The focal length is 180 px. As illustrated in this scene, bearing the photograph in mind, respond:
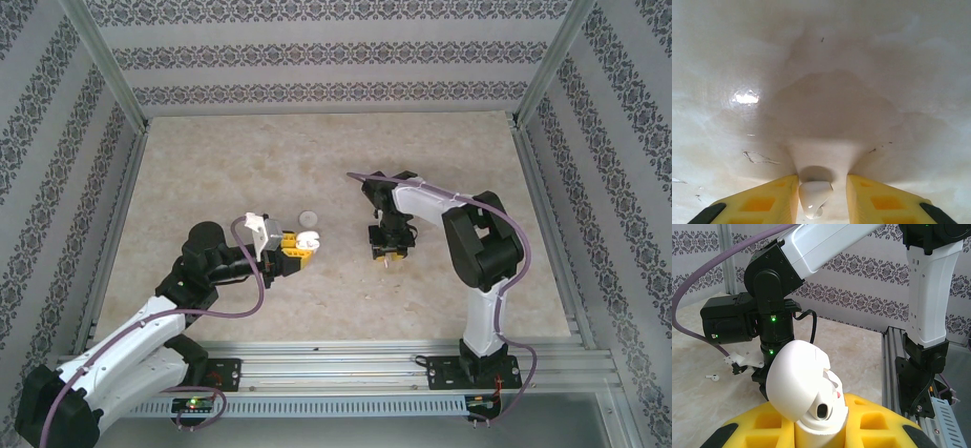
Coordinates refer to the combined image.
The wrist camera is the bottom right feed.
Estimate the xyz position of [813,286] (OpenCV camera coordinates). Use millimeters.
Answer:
(-21, -210, 753)

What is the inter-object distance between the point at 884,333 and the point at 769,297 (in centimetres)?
62.7

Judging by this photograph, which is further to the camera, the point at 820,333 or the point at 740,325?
the point at 820,333

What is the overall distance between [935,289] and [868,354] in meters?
0.296

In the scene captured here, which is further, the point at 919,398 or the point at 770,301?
the point at 919,398

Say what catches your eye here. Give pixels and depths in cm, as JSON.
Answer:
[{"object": "white charging case", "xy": [805, 387], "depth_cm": 5.8}]

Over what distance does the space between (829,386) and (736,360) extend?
310 mm

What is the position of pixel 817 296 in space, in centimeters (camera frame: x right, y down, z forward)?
(-0.5, -17.1, 76.9)

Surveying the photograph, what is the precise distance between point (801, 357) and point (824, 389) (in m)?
0.014

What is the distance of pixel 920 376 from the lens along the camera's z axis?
0.426m

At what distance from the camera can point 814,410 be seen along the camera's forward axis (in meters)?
0.061

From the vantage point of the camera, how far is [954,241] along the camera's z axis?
241 millimetres

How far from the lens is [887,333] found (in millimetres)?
726

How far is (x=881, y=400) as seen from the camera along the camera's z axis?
0.414 metres

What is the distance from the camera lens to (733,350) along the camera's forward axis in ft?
1.609

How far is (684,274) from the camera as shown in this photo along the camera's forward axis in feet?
2.092

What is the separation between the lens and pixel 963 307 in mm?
635

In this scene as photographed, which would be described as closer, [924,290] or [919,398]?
[924,290]
